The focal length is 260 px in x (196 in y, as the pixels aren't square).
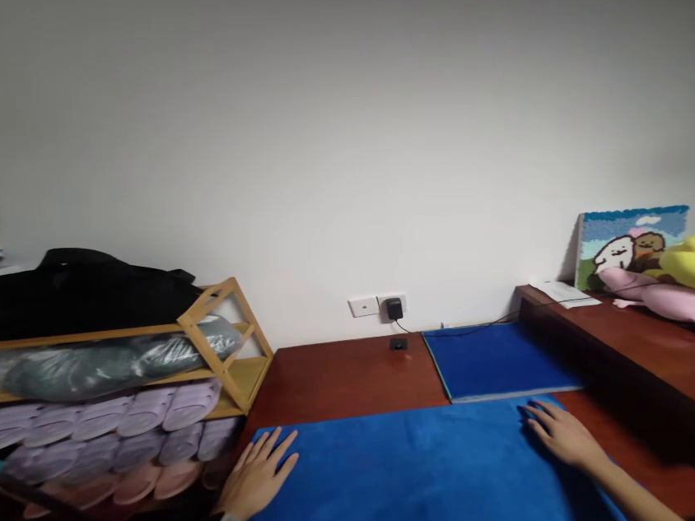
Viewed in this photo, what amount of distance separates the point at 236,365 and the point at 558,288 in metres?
1.044

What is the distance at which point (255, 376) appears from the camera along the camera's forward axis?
795 mm

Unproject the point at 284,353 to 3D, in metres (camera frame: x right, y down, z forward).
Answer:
(-0.192, 0.398, 0.874)

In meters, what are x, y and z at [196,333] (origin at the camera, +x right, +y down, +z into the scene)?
(-0.283, 0.188, 0.557)

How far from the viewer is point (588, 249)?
0.666m

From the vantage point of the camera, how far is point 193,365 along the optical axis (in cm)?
61.9

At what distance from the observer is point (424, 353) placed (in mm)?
738

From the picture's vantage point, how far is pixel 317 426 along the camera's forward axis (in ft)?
1.910

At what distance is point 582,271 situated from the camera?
69.0cm

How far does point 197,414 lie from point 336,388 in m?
0.332

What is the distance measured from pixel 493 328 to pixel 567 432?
41.3 cm

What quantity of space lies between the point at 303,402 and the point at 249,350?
12.33 inches

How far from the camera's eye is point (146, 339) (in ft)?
2.114

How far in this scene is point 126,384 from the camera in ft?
2.085

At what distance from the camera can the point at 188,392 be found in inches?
29.16

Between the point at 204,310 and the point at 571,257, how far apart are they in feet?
3.279

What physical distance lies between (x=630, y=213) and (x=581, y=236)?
0.490ft

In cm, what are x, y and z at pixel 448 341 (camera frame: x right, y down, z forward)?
(31.8, 33.4, 76.3)
